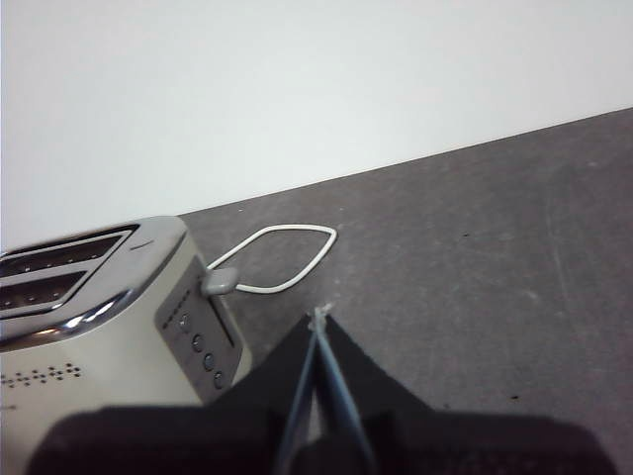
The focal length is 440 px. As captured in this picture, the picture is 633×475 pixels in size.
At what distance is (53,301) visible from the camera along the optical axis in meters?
0.30

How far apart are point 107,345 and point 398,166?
603 mm

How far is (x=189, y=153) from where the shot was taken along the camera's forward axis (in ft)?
2.72

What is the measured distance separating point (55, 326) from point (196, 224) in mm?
565

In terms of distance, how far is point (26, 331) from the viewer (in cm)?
28.1

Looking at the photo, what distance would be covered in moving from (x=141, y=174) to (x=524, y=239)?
686 mm

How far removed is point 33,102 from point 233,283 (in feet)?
2.23

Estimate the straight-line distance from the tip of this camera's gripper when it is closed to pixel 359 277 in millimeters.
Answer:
410

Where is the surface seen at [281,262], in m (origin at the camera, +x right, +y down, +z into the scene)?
(-0.060, 0.037, 0.622)

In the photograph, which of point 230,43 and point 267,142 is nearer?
point 230,43

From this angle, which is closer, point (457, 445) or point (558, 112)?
point (457, 445)

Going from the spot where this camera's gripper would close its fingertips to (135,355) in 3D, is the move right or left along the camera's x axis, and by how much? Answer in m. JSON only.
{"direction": "left", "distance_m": 0.126}

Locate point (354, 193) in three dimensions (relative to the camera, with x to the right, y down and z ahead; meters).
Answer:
(0.051, -0.072, 0.748)

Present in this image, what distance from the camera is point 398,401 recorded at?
8.4cm

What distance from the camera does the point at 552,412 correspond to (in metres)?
0.33

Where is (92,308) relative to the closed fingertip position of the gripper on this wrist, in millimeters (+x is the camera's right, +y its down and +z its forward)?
(-147, 20, 150)

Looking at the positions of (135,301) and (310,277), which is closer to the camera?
(135,301)

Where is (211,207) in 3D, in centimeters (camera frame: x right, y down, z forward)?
(-22.5, -5.8, 88.6)

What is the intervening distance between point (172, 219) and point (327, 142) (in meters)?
0.46

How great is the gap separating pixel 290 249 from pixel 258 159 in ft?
0.82

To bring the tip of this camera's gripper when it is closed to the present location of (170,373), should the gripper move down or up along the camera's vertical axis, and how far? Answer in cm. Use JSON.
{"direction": "down", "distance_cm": 7.2}

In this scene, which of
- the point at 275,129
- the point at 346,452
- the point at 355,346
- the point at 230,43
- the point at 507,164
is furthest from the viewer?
the point at 275,129

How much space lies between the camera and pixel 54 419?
0.31 meters

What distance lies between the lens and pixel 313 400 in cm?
11.7

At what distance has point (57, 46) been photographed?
2.436ft

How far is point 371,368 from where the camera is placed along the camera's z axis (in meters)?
0.10

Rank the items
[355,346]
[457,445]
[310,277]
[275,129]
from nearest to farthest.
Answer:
[457,445]
[355,346]
[310,277]
[275,129]
